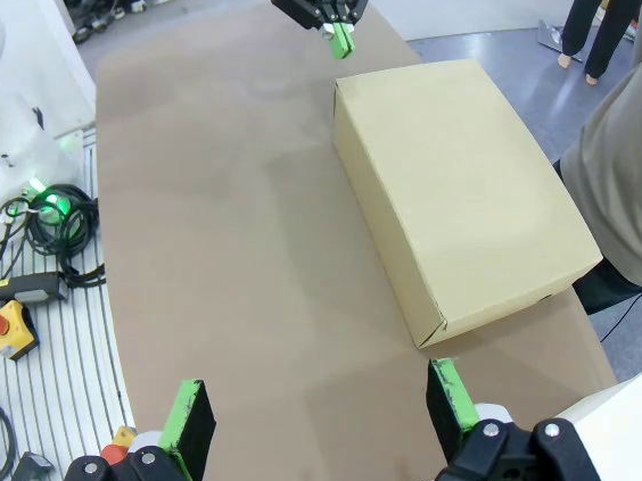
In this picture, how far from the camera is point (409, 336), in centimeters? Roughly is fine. Around 45 cm.
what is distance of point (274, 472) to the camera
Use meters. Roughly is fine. Point (274, 472) sits about 0.41 m away.
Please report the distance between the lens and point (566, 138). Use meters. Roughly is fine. Roughly 1.48 m.
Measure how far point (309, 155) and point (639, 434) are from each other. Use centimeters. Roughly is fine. ~53 cm
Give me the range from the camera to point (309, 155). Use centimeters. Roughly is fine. The depth is 58 cm.
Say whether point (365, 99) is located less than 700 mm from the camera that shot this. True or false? True.
